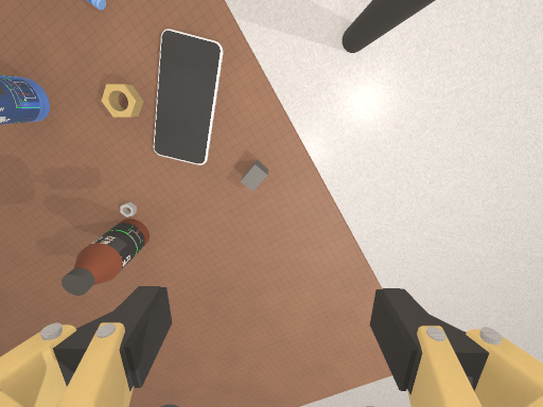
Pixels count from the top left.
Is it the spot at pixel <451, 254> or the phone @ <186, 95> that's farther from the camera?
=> the spot at pixel <451, 254>
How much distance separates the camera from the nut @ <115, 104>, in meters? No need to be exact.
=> 0.34 m
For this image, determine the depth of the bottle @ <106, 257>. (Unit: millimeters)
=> 326 mm
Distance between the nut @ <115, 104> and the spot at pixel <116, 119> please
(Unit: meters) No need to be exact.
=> 0.02 m
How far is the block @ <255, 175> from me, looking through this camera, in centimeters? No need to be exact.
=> 34 cm
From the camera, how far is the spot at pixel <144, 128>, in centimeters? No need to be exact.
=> 36 cm
